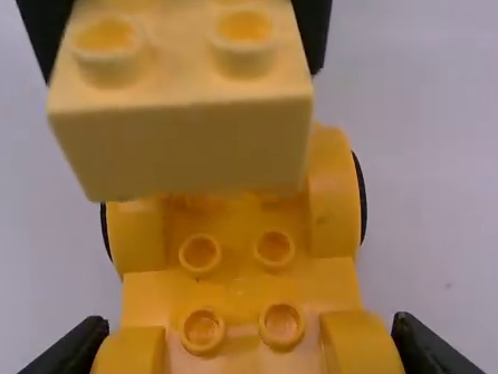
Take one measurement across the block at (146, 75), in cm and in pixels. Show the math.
Physical size ≈ 3.1 cm
Opposite edges: (51, 79), (307, 69)
Size in the image = sqrt((307 - 51)^2 + (79 - 69)^2) = 256 px
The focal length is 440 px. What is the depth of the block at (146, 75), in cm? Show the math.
Depth = focal length * physical size / size in the image = 440 * 3.1 / 256 = 5.3 cm
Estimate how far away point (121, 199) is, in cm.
6.4
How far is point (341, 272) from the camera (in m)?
0.094
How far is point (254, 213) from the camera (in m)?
0.102
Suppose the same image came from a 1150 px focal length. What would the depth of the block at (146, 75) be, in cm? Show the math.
Depth = focal length * physical size / size in the image = 1150 * 3.1 / 256 = 13.9 cm
